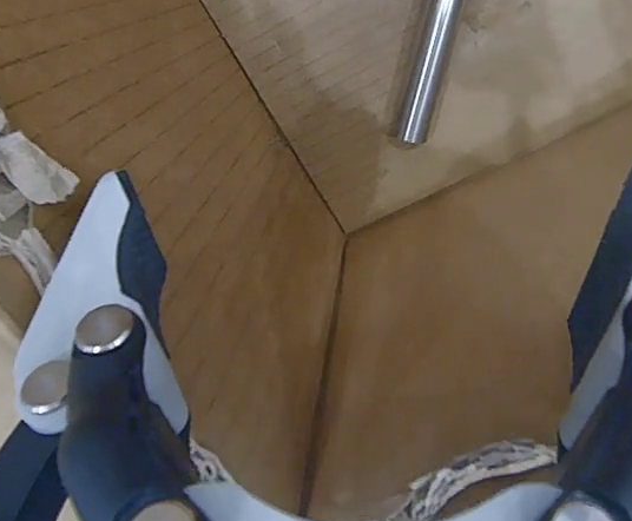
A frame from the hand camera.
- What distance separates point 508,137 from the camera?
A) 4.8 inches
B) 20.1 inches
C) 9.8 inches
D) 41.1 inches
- C) 9.8 inches
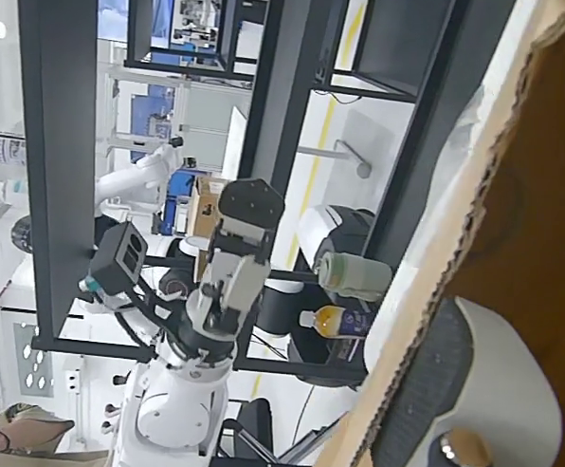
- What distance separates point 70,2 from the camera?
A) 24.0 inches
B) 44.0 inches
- A) 24.0 inches
